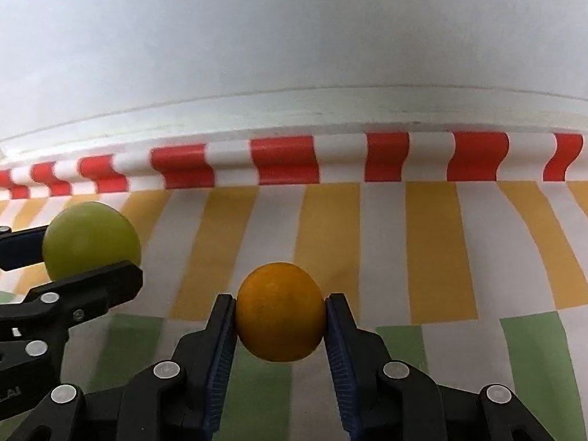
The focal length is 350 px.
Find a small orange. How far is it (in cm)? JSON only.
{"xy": [279, 314], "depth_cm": 10.1}
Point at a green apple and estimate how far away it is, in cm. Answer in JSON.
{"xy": [90, 235], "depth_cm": 13.4}
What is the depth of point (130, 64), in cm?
21.8
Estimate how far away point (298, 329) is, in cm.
10.1
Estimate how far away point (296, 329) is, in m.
0.101
